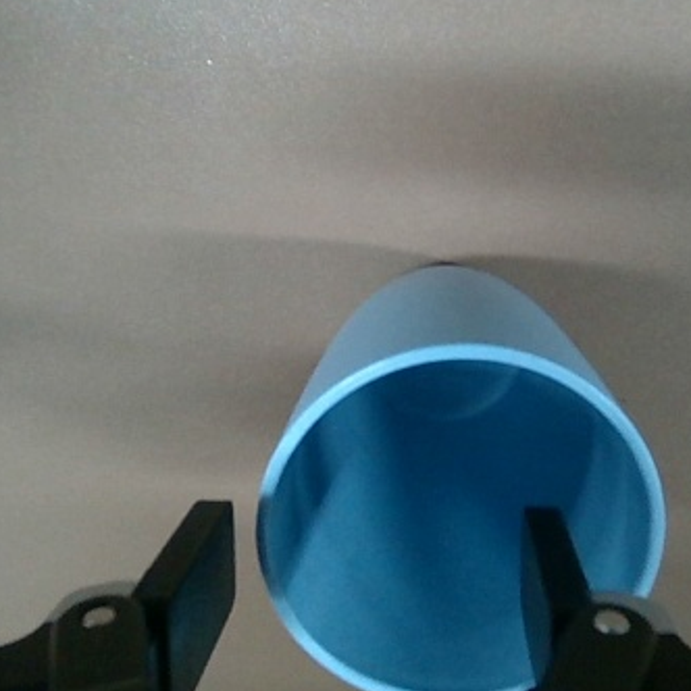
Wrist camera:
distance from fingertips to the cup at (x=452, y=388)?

Approximately 3.8 inches

